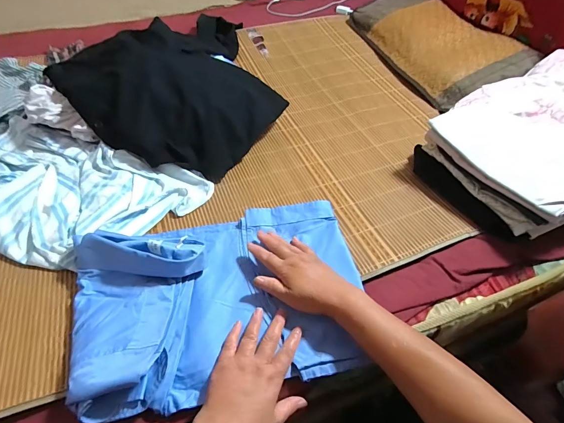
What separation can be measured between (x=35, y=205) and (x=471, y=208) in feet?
2.499

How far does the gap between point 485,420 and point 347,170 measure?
488 millimetres

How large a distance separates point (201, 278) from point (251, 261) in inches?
3.28

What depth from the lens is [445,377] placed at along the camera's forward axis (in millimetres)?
347

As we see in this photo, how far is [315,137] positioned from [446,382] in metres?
0.573

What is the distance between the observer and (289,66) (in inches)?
39.02

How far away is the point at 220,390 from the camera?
1.213 ft

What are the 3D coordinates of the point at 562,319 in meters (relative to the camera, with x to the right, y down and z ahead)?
(0.357, 0.138, 0.409)

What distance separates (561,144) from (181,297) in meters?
0.800

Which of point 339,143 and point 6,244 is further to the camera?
point 339,143

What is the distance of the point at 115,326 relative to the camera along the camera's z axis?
1.398 feet

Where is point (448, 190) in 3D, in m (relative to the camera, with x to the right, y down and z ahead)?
(0.322, -0.041, 0.623)

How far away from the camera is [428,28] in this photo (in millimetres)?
990

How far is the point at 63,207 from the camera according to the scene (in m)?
0.547

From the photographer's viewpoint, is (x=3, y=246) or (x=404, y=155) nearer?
(x=3, y=246)

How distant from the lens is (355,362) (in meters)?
0.430

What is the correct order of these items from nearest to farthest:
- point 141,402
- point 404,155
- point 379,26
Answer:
1. point 141,402
2. point 404,155
3. point 379,26

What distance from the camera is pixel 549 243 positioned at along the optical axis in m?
0.568

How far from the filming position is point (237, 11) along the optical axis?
1219mm

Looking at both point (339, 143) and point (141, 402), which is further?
point (339, 143)

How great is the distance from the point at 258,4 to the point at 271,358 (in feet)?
4.298

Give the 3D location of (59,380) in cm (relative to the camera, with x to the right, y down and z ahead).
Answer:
(-27.9, 21.2, 40.1)

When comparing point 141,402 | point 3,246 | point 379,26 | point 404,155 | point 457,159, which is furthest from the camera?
point 379,26
